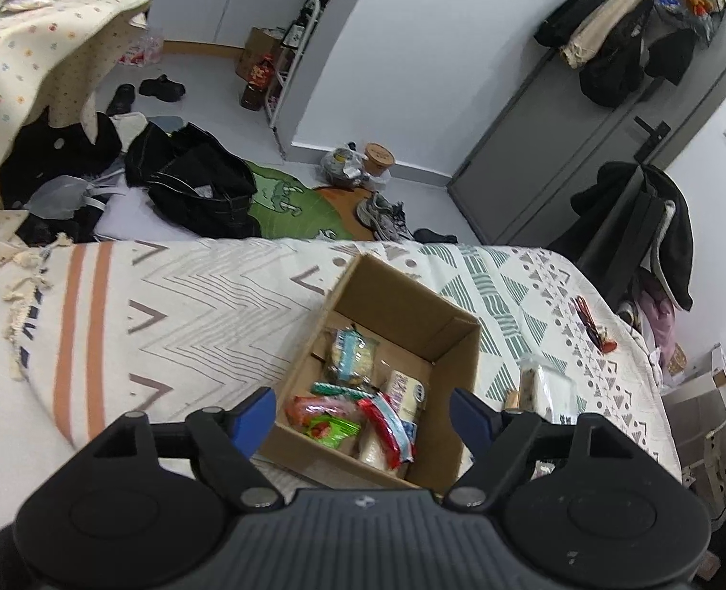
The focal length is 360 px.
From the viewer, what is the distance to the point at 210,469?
6.6 centimetres

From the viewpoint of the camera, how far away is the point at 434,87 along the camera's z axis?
50.16 inches

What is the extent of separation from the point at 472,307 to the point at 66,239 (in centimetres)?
56.5

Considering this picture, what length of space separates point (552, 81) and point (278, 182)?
1285mm

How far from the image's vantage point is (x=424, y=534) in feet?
0.159

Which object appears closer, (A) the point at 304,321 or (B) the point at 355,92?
(A) the point at 304,321

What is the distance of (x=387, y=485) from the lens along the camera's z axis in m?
0.232

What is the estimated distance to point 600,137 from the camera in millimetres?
1088

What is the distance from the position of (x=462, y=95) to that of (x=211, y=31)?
1.597 m

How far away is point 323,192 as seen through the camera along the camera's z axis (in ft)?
4.265

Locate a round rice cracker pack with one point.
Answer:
(351, 355)

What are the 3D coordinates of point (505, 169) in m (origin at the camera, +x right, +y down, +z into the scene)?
(0.673, -0.597, 1.516)

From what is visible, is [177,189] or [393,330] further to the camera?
[177,189]

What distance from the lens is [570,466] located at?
0.202ft

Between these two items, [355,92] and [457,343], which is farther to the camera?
[355,92]

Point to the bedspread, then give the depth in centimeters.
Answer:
[176,300], 32.7 centimeters

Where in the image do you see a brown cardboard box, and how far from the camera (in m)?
(396, 295), 0.375 m

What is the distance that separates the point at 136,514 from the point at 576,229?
1171 millimetres

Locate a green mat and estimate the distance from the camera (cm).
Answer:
[282,200], 117.6 cm

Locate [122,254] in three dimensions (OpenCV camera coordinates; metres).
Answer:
(-0.262, -0.046, 0.321)

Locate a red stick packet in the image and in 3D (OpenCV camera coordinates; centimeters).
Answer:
(387, 429), at (2.2, 12.0, 30.0)

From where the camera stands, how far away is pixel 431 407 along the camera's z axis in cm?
36.3
